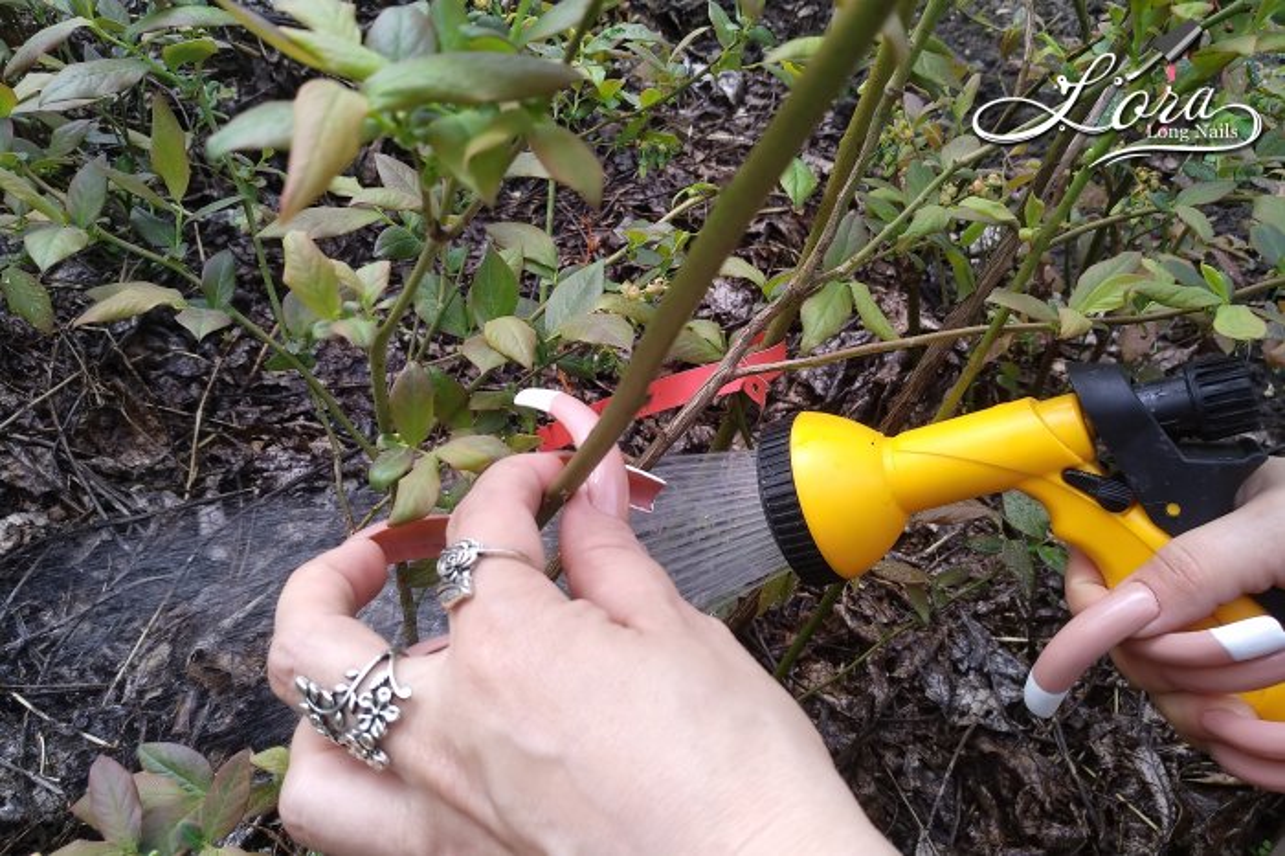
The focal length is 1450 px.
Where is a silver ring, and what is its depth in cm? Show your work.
Position in the image: (357, 709)
Opposite edges: (318, 730), (408, 687)
Size in pixels = √((408 - 318)² + (730 - 687)²) = 100 px
Real size ≈ 2.8 cm
Distance = focal length · real size / size in pixels = 1450 · 2.8 / 100 = 40.6 cm
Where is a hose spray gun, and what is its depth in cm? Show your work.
Position in the image: (1049, 465)
Opposite edges: (759, 476), (1232, 495)
Size in pixels = √((1232 - 759)² + (495 - 476)²) = 473 px
Real size ≈ 16.2 cm
Distance = focal length · real size / size in pixels = 1450 · 16.2 / 473 = 49.7 cm
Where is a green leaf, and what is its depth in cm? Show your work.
Position in the image: (465, 79)
Opposite edges: (364, 87), (579, 72)
Size in pixels = √((579 - 364)² + (87 - 72)²) = 216 px
Real size ≈ 4.7 cm
Distance = focal length · real size / size in pixels = 1450 · 4.7 / 216 = 31.6 cm
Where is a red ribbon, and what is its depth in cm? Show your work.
Position in the image: (681, 394)
Opposite edges: (540, 436), (784, 357)
Size in pixels = √((784 - 540)² + (436 - 357)²) = 256 px
Real size ≈ 9.6 cm
Distance = focal length · real size / size in pixels = 1450 · 9.6 / 256 = 54.4 cm
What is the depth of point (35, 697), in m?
0.644
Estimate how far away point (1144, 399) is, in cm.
48.4
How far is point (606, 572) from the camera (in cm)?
41.6
